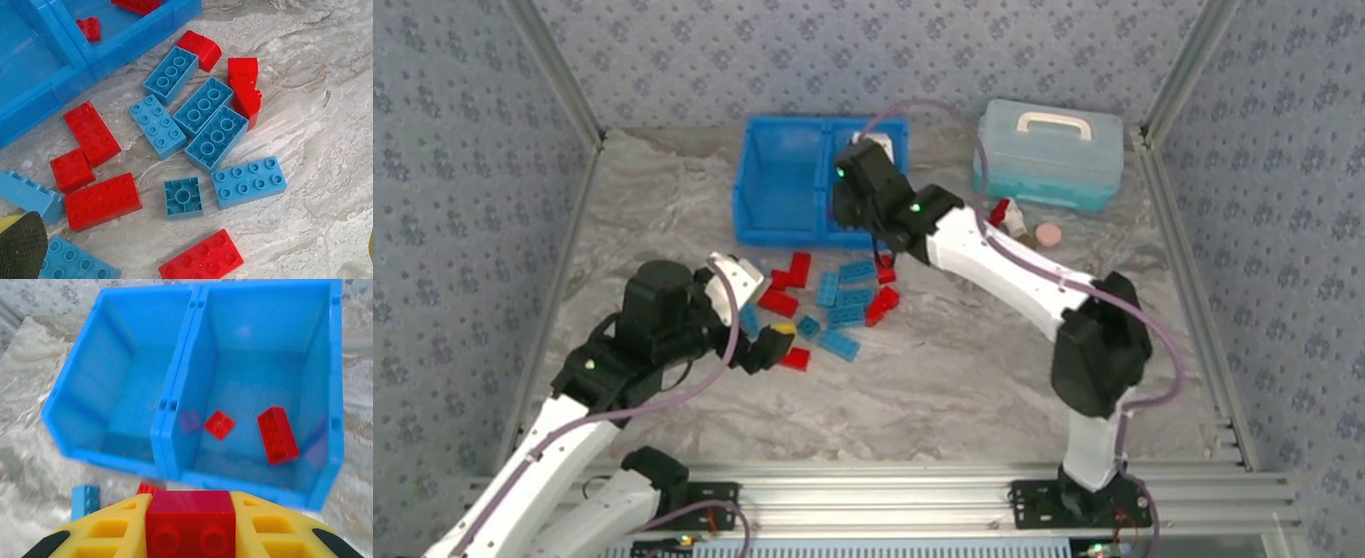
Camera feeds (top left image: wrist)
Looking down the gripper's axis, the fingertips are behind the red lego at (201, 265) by 119 millimeters.
